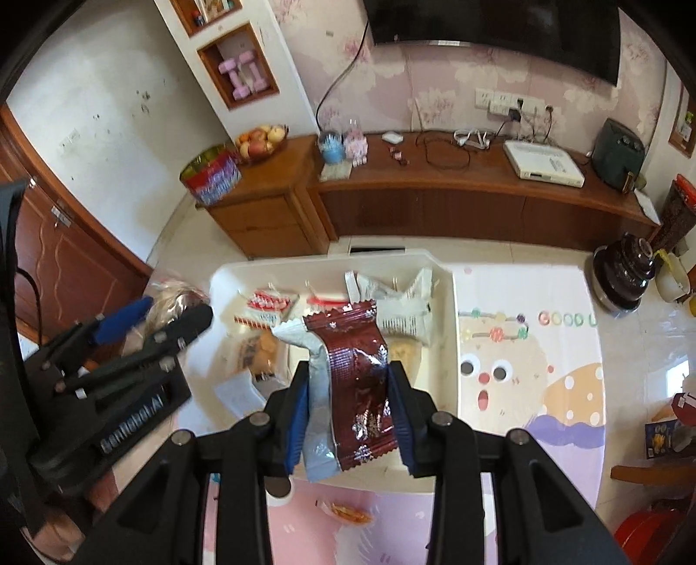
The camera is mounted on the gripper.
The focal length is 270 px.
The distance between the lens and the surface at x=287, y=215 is 39.3 inches.
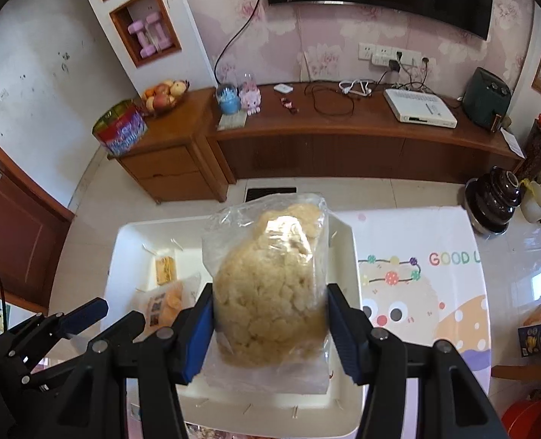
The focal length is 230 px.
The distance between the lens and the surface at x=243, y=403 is 8.9 inches.
